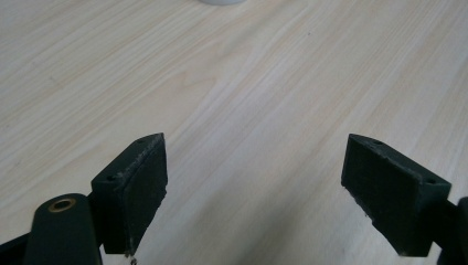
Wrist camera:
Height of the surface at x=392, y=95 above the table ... 0.0 inches.
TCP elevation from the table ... 1.2 inches.
